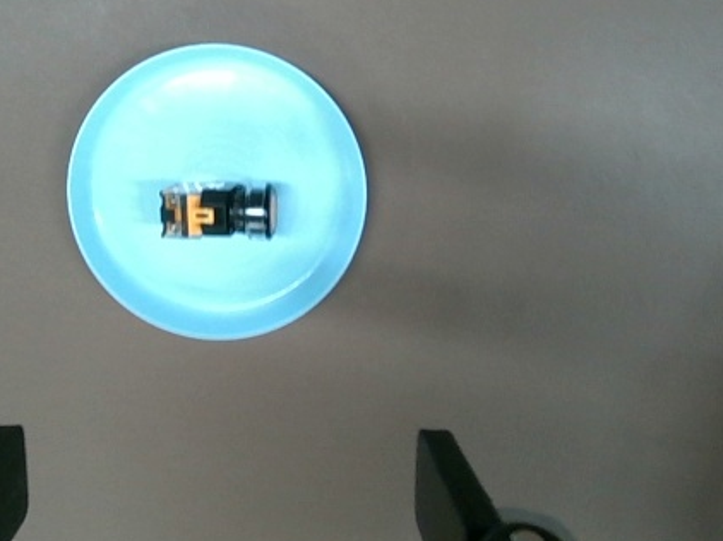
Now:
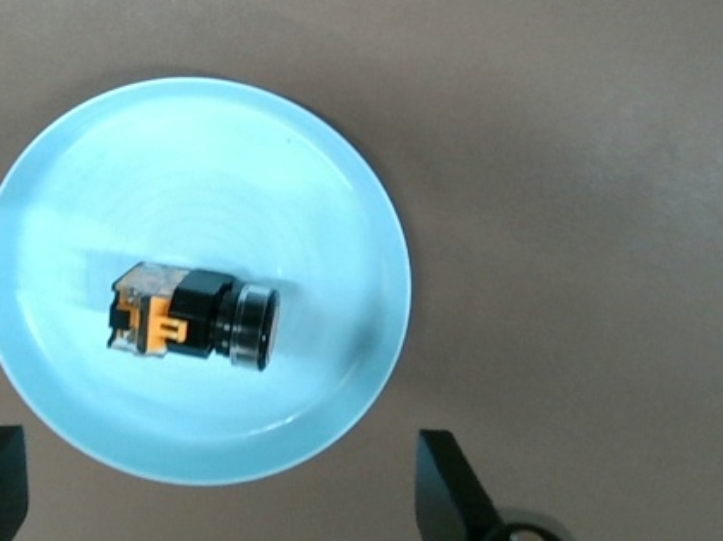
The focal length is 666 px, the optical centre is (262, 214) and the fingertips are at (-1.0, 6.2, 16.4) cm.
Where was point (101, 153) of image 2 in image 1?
[142, 109]
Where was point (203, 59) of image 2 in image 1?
[202, 34]
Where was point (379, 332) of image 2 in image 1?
[348, 209]
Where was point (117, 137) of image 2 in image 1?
[151, 96]
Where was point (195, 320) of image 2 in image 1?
[218, 207]
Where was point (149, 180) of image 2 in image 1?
[178, 124]
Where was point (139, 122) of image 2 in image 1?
[164, 82]
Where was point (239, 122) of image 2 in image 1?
[233, 73]
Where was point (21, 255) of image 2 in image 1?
[94, 192]
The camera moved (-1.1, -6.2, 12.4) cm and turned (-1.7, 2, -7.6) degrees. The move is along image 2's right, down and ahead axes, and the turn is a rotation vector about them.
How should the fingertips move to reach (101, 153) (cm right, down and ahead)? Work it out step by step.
Match in image 1: (142, 109)
Lens distortion: small
Without the rotation = (142, 109) rotated by (1.7, -2, 7.6) degrees = (134, 71)
Parallax in y = 71 - 153 = -82 px
Pixels from centre = 71 - 214 = -143 px
Depth = (focal length * move down - pixels from centre * move ahead) / parallax = (666 * (-6.2) - (-143) * 12.4) / (-82) = (-4129.2 - (-1773.2)) / (-82) = -2356 / (-82) = 28.7 cm
Right of the camera = (x - centre x) * depth / focal length = (101 - 262) * 28.7 / 666 = -6.9 cm
Down from the camera = (y - centre y) * depth / focal length = (153 - 214) * 28.7 / 666 = -2.6 cm
Offset = (right, down, depth) - fingertips = (-6.9, -2.6, 28.7) - (-1.0, 6.2, 16.4) = (-5.9, -8.8, 12.3) cm
Between the fingers? no
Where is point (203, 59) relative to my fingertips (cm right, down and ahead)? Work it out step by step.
Match in image 1: (202, 34)
Lens distortion: small
Without the rotation = (202, 34) rotated by (1.7, -2, 7.6) degrees = (204, 4)
Parallax in y = 4 - 59 = -55 px
Pixels from centre = 4 - 214 = -210 px
Depth = (focal length * move down - pixels from centre * move ahead) / parallax = (666 * (-6.2) - (-210) * 12.4) / (-55) = (-4129.2 - (-2604)) / (-55) = -1525.2 / (-55) = 27.7 cm
Right of the camera = (x - centre x) * depth / focal length = (203 - 262) * 27.7 / 666 = -2.5 cm
Down from the camera = (y - centre y) * depth / focal length = (59 - 214) * 27.7 / 666 = -6.4 cm
Offset = (right, down, depth) - fingertips = (-2.5, -6.4, 27.7) - (-1.0, 6.2, 16.4) = (-1.5, -12.6, 11.3) cm
Between the fingers? no
